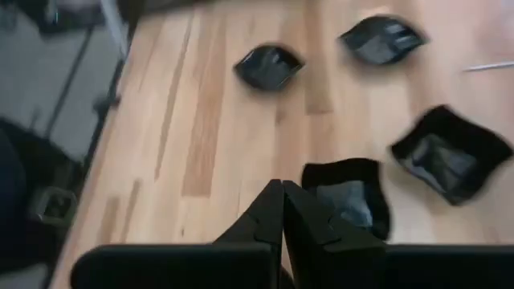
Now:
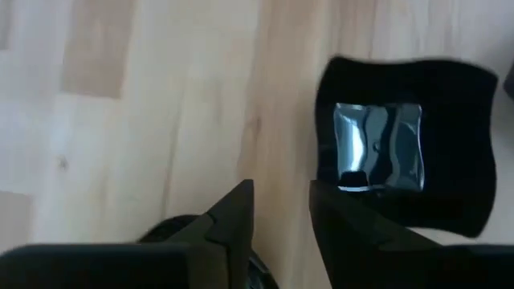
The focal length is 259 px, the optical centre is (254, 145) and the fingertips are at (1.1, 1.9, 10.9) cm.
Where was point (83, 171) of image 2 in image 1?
[192, 234]
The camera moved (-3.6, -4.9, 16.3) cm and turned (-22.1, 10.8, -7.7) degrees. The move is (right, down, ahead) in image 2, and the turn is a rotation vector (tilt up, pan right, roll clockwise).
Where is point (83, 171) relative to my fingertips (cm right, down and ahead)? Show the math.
Match in image 1: (192, 234)
Lens distortion: small
Without the rotation = (192, 234) rotated by (22.1, -10.8, 7.7) degrees = (136, 121)
Shift in x = 136 - 83 = 53 px
Pixels from centre = 136 - 254 = -118 px
Depth = (focal length * move right - pixels from centre * move ahead) / shift = (259 * (-3.6) - (-118) * 16.3) / 53 = (-932.4 - (-1923.4)) / 53 = 991 / 53 = 18.7 cm
Right of the camera = (x - centre x) * depth / focal length = (83 - 254) * 18.7 / 259 = -12.3 cm
Down from the camera = (y - centre y) * depth / focal length = (171 - 145) * 18.7 / 259 = 1.9 cm
Offset = (right, down, depth) - fingertips = (-12.3, 1.9, 18.7) - (1.1, 1.9, 10.9) = (-13.4, 0.0, 7.8) cm
Would the fingertips close on that exact spot? no
